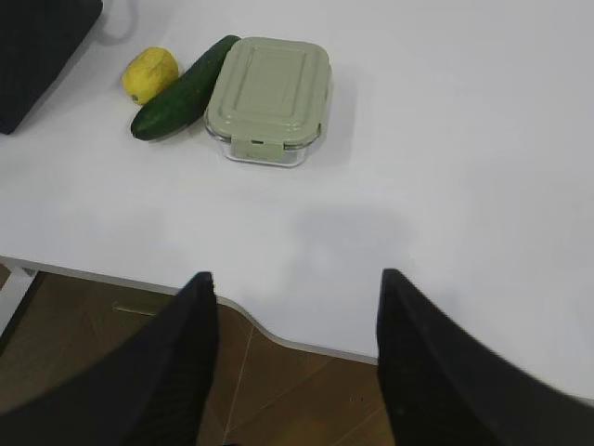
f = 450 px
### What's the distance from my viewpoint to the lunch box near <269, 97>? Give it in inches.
Depth: 16.3 inches.

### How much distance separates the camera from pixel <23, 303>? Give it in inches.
It's roughly 45.8 inches from the lens.

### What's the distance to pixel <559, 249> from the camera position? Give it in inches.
15.3 inches, roughly.

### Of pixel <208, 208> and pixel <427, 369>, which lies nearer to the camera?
Pixel <427, 369> is closer to the camera.

